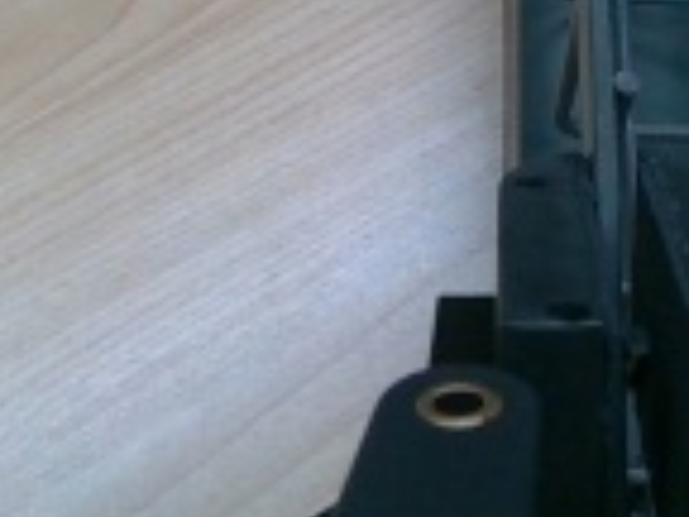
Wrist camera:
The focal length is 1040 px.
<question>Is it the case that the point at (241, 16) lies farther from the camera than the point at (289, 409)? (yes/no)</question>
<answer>Yes</answer>
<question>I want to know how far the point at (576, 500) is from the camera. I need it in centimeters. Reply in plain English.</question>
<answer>The point at (576, 500) has a depth from the camera of 7.9 centimetres.</answer>
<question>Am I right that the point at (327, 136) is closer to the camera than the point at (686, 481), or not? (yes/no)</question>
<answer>No</answer>
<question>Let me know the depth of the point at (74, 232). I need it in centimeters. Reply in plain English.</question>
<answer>Seen from the camera, the point at (74, 232) lies at a depth of 21.1 centimetres.</answer>
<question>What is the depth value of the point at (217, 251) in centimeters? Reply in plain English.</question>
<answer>The distance between the lens and the point at (217, 251) is 20.7 centimetres.</answer>
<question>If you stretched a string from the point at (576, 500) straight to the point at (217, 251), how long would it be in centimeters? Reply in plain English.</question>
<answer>The distance of the point at (576, 500) from the point at (217, 251) is about 13.6 centimetres.</answer>
